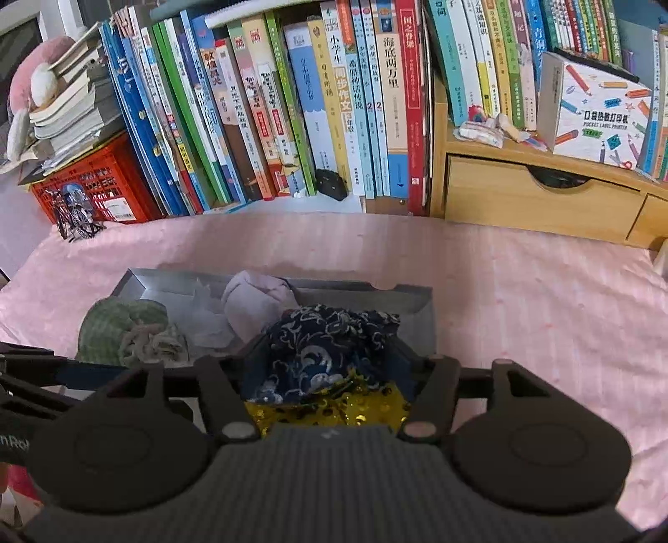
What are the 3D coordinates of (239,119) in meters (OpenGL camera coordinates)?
(-0.102, 0.165, -0.311)

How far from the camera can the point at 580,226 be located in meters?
0.249

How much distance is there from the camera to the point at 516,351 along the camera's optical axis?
0.201m

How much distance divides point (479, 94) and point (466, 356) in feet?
0.836

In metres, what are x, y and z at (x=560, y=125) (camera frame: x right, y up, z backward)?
(0.211, 0.130, -0.206)

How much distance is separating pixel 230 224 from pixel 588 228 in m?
0.413

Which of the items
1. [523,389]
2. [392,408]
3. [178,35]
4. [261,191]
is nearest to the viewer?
[523,389]

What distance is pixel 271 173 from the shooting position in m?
0.372

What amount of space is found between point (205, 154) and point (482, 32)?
0.349 metres

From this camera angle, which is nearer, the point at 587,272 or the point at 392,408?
the point at 392,408

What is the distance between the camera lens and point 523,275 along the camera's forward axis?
24.6 centimetres

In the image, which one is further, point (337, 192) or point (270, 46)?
point (337, 192)

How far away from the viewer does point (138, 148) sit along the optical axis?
0.330 metres

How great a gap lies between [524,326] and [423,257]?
0.367ft

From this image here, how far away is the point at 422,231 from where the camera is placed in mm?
303

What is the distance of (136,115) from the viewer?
293 mm

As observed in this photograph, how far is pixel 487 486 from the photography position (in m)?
0.038

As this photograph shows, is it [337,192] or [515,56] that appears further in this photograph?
[337,192]

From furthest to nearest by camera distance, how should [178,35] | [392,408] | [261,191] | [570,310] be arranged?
[261,191], [178,35], [570,310], [392,408]

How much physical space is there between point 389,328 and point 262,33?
29.1 centimetres

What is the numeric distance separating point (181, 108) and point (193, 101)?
19mm

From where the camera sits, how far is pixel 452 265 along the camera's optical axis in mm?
268

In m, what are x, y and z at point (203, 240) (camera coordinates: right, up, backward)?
(-0.152, 0.032, -0.349)
